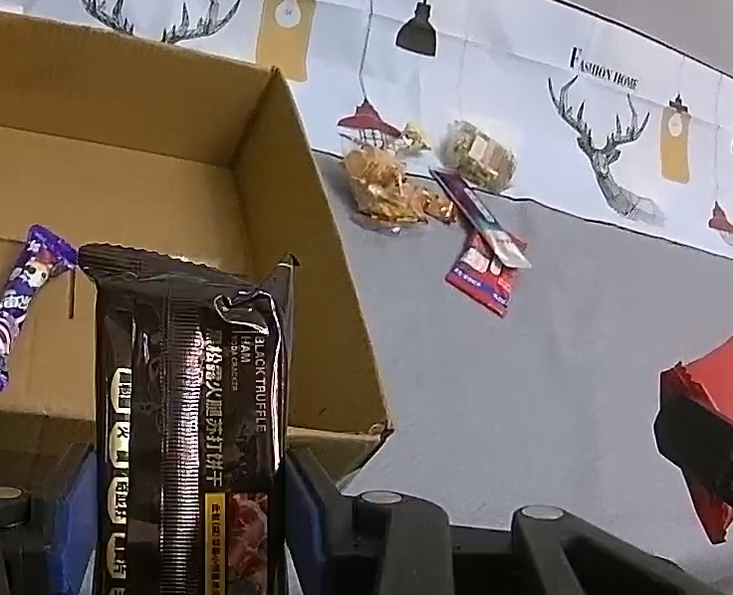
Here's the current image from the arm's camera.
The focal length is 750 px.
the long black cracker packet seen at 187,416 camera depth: 13.5 cm
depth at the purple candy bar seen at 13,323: 36.5 cm
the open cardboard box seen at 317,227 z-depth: 43.4 cm
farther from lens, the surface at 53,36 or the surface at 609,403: The surface at 609,403
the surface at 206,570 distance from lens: 12.5 cm
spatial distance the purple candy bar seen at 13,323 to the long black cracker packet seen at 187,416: 27.7 cm
